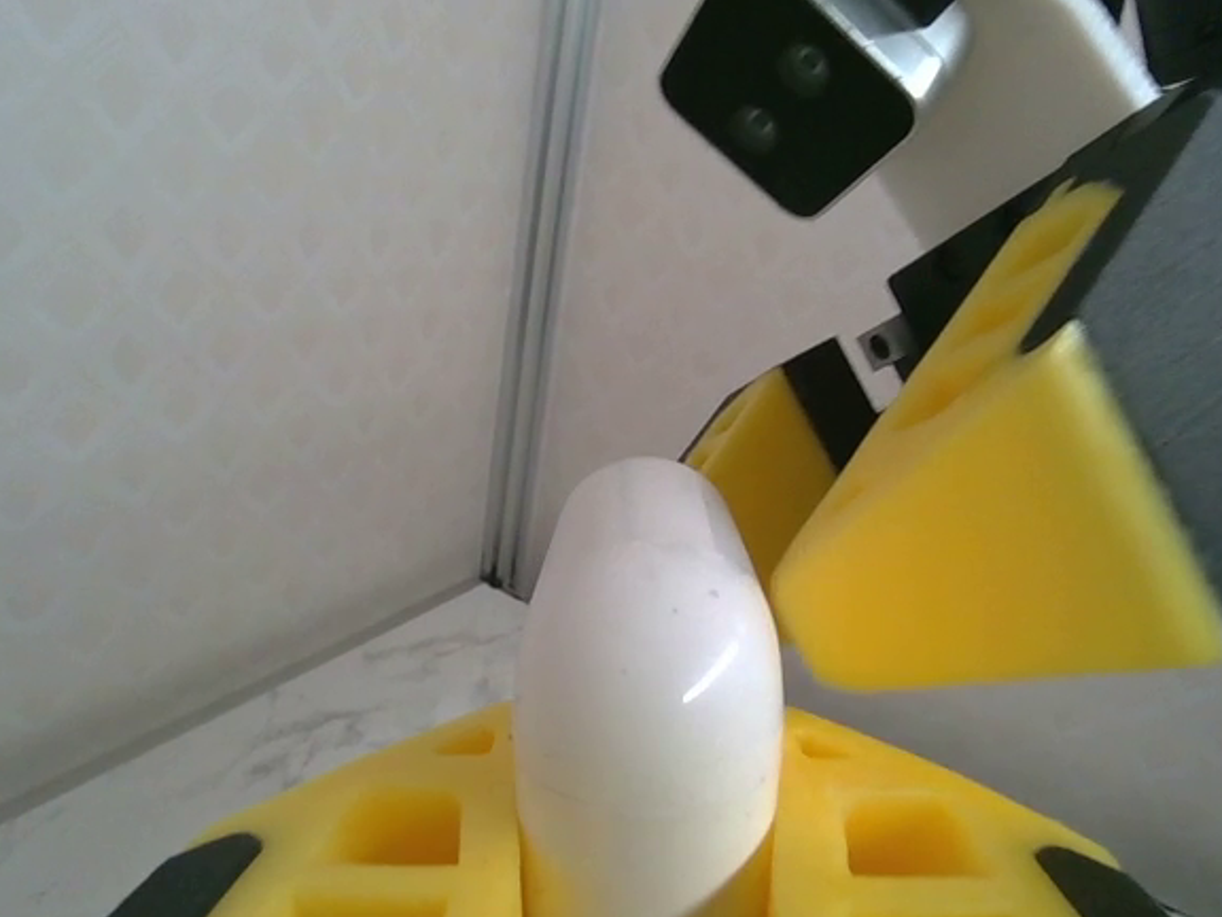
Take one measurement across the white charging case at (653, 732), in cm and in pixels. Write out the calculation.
Real size: about 2.1 cm
Endpoints: (514, 732), (781, 732)
Size in the image = 781 - 514 = 267 px
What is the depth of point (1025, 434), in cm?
7.6
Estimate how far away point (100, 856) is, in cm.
47.3
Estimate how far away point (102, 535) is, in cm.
50.8
